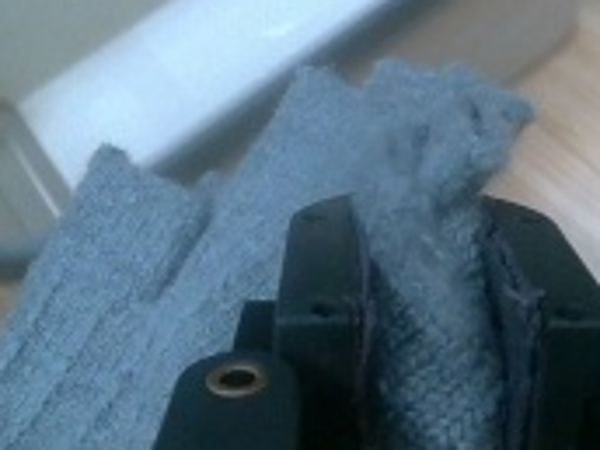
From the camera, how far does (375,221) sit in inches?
3.99

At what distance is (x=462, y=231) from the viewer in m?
0.098

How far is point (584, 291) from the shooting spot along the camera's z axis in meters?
0.077

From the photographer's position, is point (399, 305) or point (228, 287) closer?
point (399, 305)

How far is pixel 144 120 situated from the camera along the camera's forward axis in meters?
0.358

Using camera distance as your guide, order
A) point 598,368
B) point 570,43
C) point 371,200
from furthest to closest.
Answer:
point 570,43, point 371,200, point 598,368

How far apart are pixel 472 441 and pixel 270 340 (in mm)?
25

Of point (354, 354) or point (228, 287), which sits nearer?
point (354, 354)

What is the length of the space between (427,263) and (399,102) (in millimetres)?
41

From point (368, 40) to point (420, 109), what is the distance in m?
0.119

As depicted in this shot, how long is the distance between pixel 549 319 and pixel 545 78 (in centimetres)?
26.0

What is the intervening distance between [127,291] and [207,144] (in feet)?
0.250

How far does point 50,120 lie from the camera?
37.4cm

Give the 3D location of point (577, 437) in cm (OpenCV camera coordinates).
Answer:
(2.8, 2.2, 7.5)

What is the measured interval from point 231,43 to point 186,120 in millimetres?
48

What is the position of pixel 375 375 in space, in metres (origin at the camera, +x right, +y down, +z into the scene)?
(0.009, 0.017, 0.087)

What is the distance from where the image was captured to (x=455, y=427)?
8.3 cm

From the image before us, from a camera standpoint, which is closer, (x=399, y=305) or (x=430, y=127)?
(x=399, y=305)

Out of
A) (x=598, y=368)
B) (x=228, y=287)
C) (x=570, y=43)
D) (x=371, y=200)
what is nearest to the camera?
(x=598, y=368)

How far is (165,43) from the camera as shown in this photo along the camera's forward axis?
38.4cm

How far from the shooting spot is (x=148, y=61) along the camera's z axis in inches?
14.95

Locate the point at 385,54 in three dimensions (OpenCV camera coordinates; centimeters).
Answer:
(2.8, -5.5, 24.2)

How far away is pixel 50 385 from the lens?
14.8 centimetres
